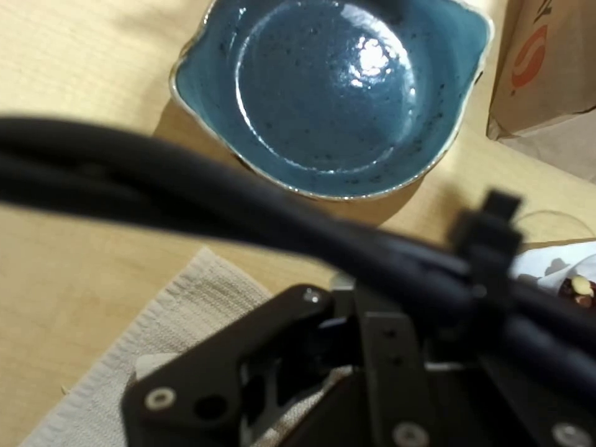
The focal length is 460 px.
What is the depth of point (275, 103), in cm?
32.3
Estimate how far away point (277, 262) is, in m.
0.314
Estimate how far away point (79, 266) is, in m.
0.296
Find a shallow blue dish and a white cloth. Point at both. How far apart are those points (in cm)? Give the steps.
Shallow blue dish: at (325, 82), depth ≈ 33.1 cm
White cloth: at (212, 293), depth ≈ 29.3 cm
Difference across the image ≈ 16.6 cm
Depth difference = 33.1 - 29.3 = 3.8 cm
Straight-line distance = sqrt(difference across the image^2 + depth difference^2) = sqrt(16.6^2 + 3.8^2) = 17.0 cm
